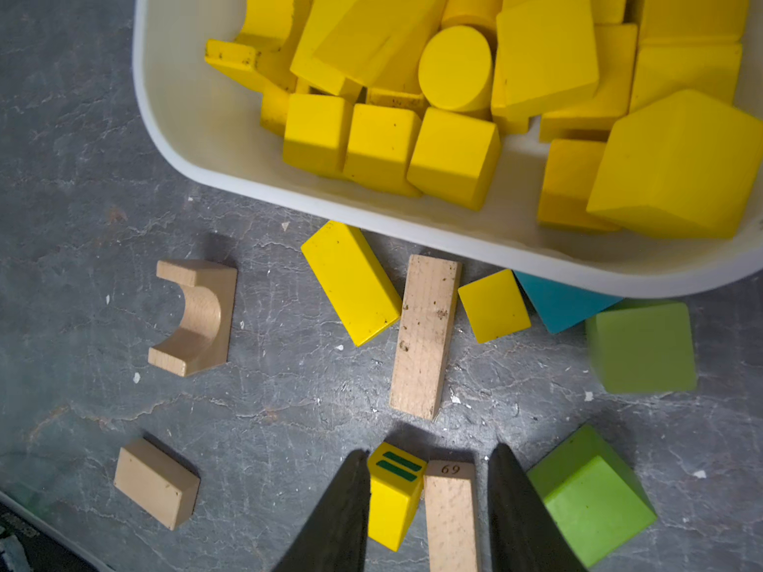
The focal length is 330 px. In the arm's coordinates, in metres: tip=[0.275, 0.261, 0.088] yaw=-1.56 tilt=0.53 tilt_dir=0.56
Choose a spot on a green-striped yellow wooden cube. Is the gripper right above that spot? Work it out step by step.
Green-striped yellow wooden cube: pixel (395, 501)
Where the gripper would land: (472, 387)
Error right in the image ≈ -0.031 m
Error up in the image ≈ -0.046 m
Image right, in the arm's axes = (cos(yaw), sin(yaw)) = (cos(-1.56), sin(-1.56)) = (0.011, -1.000)
Image up, in the arm's axes = (-sin(yaw), cos(yaw)) = (1.000, 0.011)
Move = error right × image right + error up × image up = -0.031 × (0.011, -1.000) + (-0.046) × (1.000, 0.011) = (-0.046, 0.030) m
Goal = tip + move = (0.275, 0.261) + (-0.046, 0.030) = (0.229, 0.291) m
Distance to move = √((-0.046)² + 0.030²) = 0.055 m
Lined up (within 0.02 m)? 0.055 ≥ 0.02, so no
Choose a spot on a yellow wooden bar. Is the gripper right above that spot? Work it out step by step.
Yellow wooden bar: pixel (352, 282)
Where the gripper would land: (472, 387)
Error right in the image ≈ -0.061 m
Error up in the image ≈ 0.051 m
Image right, in the arm's axes = (cos(yaw), sin(yaw)) = (cos(-1.56), sin(-1.56)) = (0.011, -1.000)
Image up, in the arm's axes = (-sin(yaw), cos(yaw)) = (1.000, 0.011)
Move = error right × image right + error up × image up = -0.061 × (0.011, -1.000) + 0.051 × (1.000, 0.011) = (0.050, 0.062) m
Goal = tip + move = (0.275, 0.261) + (0.050, 0.062) = (0.325, 0.323) m
Distance to move = √(0.050² + 0.062²) = 0.080 m
Lined up (within 0.02 m)? 0.080 ≥ 0.02, so no
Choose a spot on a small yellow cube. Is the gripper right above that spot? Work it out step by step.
Small yellow cube: pixel (494, 304)
Where the gripper would land: (472, 387)
Error right in the image ≈ 0.013 m
Error up in the image ≈ 0.042 m
Image right, in the arm's axes = (cos(yaw), sin(yaw)) = (cos(-1.56), sin(-1.56)) = (0.011, -1.000)
Image up, in the arm's axes = (-sin(yaw), cos(yaw)) = (1.000, 0.011)
Move = error right × image right + error up × image up = 0.013 × (0.011, -1.000) + 0.042 × (1.000, 0.011) = (0.042, -0.013) m
Goal = tip + move = (0.275, 0.261) + (0.042, -0.013) = (0.317, 0.248) m
Distance to move = √(0.042² + (-0.013)²) = 0.044 m
Lined up (within 0.02 m)? 0.044 ≥ 0.02, so no
